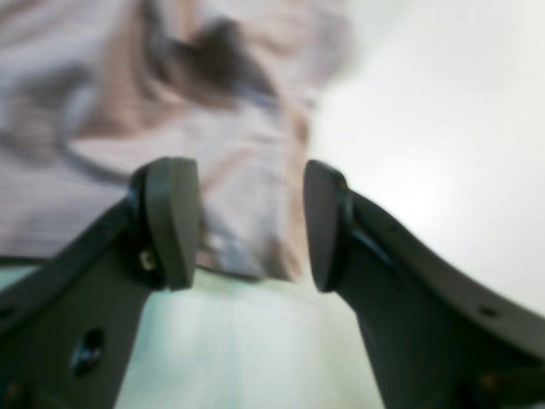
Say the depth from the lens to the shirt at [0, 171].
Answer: 16.6 cm
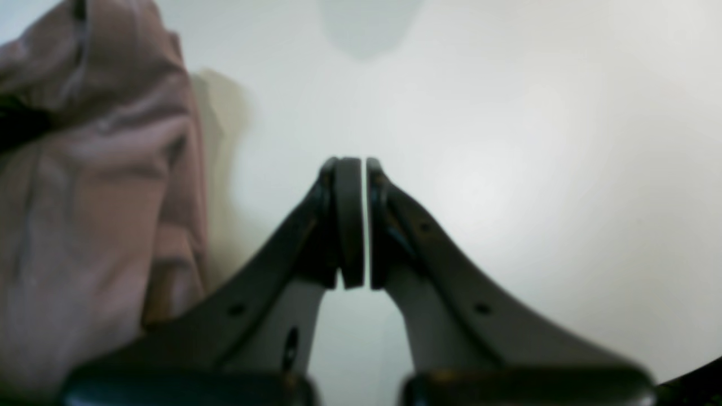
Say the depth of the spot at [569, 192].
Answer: 23.9 cm
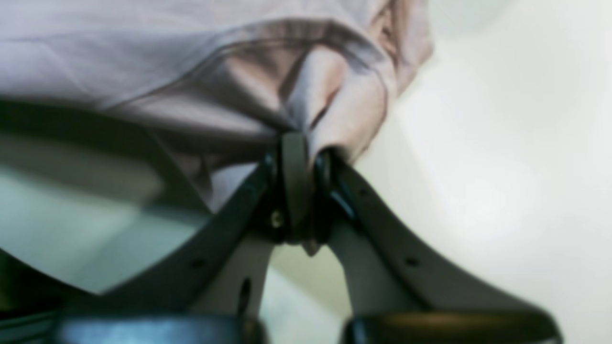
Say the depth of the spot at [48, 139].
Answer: 19.9 cm
